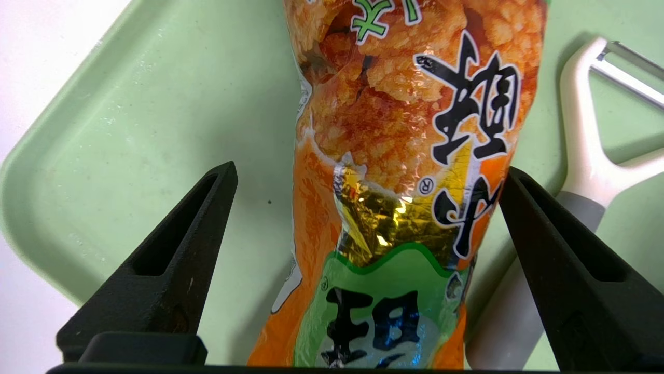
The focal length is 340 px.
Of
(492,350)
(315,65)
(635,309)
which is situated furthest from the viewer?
(492,350)

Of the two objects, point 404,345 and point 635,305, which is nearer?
point 635,305

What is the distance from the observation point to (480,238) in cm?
9.7

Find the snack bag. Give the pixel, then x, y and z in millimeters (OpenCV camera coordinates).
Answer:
(399, 198), at (16, 2, 83)

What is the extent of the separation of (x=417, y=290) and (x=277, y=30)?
11.4 centimetres

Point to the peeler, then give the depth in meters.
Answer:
(581, 171), 0.138 meters

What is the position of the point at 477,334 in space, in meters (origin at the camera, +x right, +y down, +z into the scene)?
(0.061, 0.062, 0.144)

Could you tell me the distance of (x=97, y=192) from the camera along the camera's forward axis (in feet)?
0.485

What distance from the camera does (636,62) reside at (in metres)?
0.141

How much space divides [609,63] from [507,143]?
0.095 metres

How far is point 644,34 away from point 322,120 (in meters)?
0.148

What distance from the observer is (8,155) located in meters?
0.143

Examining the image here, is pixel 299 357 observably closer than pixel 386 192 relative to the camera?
No

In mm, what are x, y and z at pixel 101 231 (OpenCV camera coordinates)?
(-105, 19, 150)

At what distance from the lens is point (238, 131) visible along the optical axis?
144 millimetres

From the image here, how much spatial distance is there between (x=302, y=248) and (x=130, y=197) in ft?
0.288

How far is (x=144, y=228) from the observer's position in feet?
0.493

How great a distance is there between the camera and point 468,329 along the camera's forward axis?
15.5cm

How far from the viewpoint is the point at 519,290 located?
13.7 centimetres
